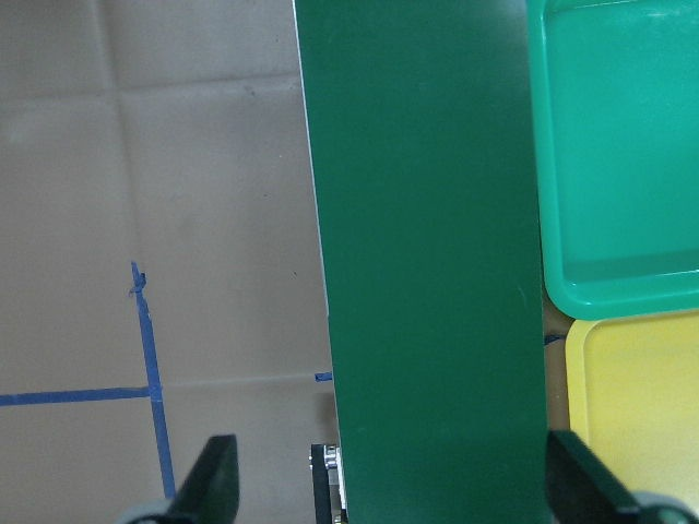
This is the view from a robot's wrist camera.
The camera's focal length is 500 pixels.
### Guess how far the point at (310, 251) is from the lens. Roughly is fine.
roughly 42 cm

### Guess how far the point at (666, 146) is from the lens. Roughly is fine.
roughly 40 cm

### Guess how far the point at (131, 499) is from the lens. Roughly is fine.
roughly 45 cm

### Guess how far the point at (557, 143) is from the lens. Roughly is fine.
roughly 39 cm

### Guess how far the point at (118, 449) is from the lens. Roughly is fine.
roughly 44 cm

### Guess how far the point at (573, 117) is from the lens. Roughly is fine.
roughly 40 cm

